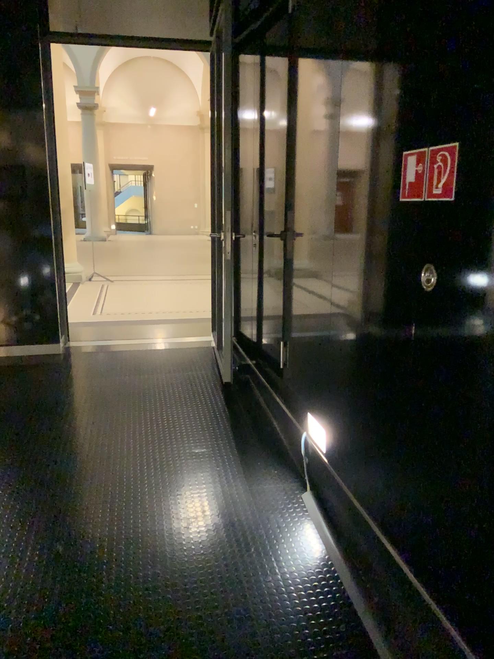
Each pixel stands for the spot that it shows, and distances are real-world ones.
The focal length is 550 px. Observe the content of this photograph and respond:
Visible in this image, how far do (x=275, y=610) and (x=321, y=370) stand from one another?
1026 millimetres

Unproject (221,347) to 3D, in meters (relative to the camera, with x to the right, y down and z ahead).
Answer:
(-0.20, 0.20, 4.39)

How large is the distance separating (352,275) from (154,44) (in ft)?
10.8

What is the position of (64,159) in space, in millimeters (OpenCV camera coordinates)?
(-1587, -1420, 4770)

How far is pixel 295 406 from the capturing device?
9.82 ft

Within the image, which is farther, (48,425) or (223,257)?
(223,257)

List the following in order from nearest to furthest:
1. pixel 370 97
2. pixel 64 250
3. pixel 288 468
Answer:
pixel 370 97, pixel 288 468, pixel 64 250

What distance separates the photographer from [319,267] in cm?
247

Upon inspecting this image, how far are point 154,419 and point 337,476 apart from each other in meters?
1.46

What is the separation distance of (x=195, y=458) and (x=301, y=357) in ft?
2.66

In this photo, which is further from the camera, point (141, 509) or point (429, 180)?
point (141, 509)

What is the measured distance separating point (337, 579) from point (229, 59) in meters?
3.49

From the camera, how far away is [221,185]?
4195 millimetres

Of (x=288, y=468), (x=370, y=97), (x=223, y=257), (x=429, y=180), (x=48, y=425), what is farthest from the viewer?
(x=223, y=257)

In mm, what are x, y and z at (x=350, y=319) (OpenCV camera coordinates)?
(422, -12, 2217)

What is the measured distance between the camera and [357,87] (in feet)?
6.70

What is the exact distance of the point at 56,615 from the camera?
193 cm

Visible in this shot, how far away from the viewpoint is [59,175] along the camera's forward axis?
15.5ft

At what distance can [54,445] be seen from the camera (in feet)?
10.2

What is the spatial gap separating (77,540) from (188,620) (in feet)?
2.17

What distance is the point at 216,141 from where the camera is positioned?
4117mm

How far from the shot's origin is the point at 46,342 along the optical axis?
481cm

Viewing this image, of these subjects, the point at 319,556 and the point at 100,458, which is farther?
the point at 100,458
